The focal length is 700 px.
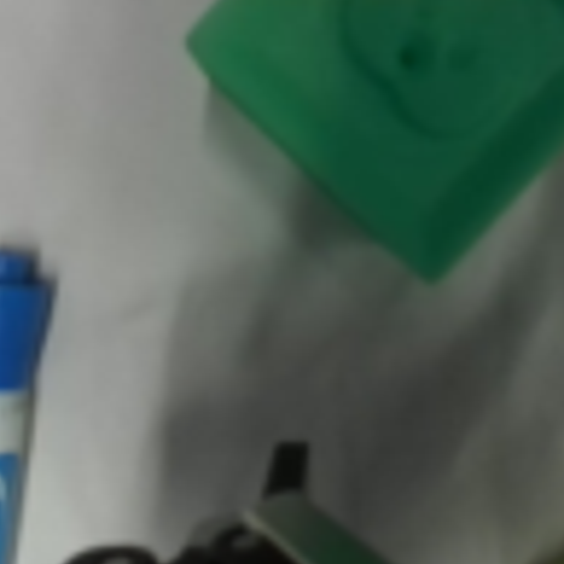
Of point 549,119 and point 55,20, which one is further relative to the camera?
point 55,20

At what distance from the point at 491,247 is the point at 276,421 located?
70 mm

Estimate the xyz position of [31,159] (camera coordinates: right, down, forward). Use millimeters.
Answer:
(-55, -27, 168)

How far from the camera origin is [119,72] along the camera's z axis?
0.543ft

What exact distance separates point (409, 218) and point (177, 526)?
0.106 metres

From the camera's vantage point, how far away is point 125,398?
17.5cm

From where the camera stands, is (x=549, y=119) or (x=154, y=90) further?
(x=154, y=90)

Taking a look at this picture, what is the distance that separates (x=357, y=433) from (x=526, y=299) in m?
0.055

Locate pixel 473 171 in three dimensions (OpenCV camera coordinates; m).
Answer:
(0.034, -0.019, 0.123)

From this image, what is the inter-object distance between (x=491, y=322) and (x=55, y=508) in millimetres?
120

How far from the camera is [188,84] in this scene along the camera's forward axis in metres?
0.167

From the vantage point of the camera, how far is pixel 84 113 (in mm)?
167

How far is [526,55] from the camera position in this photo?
120 mm

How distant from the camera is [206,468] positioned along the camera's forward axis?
178 mm

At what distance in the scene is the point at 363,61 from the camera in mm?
120

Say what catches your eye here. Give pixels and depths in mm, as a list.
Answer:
- green cube (427, 95): 121 mm

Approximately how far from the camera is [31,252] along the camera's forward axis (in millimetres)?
171
